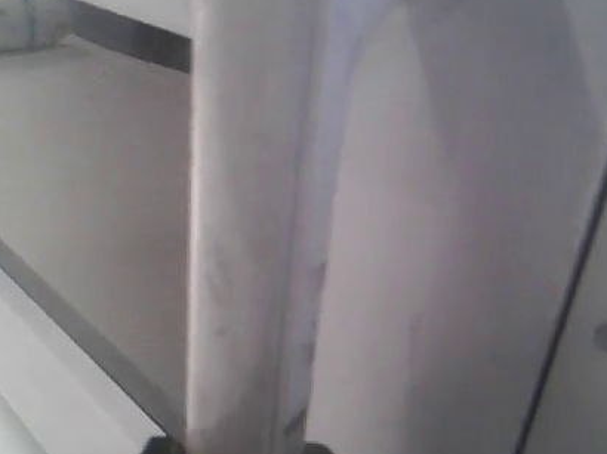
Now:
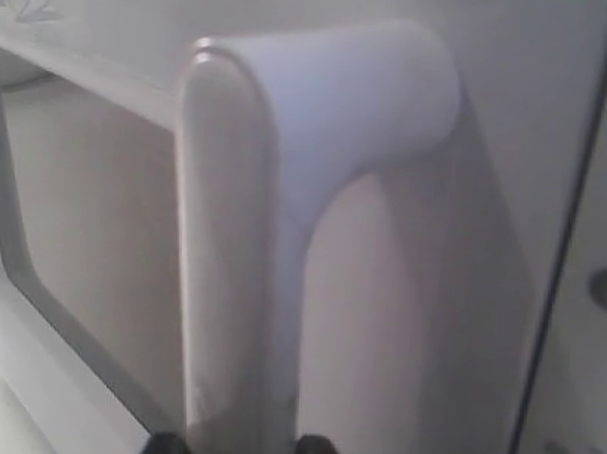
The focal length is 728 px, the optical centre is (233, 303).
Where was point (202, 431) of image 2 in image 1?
moved
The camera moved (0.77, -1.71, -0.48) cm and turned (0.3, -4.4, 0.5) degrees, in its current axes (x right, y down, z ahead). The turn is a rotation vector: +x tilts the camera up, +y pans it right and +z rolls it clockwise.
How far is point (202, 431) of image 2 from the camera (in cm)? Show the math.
Same point in image 1: it moved, so can't triangulate
Estimated depth ~ 10.8 cm
